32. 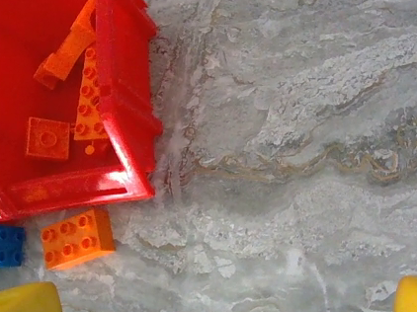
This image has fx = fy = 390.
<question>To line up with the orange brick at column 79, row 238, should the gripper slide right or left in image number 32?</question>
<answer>left</answer>
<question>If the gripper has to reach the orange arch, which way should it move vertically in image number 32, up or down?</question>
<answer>up</answer>
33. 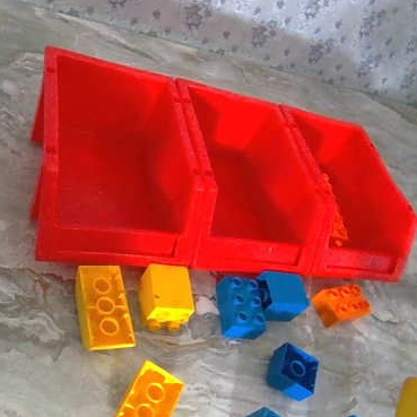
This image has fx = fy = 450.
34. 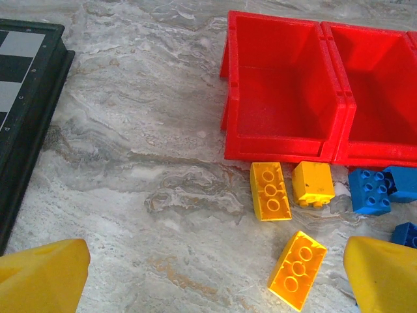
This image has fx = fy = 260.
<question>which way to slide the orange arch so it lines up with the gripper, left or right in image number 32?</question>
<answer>right</answer>
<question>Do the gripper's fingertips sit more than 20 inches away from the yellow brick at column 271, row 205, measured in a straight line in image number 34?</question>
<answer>no</answer>
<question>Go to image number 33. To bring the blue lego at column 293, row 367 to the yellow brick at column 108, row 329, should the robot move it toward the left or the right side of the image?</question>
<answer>left</answer>
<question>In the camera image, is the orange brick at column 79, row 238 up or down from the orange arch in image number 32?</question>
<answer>down</answer>
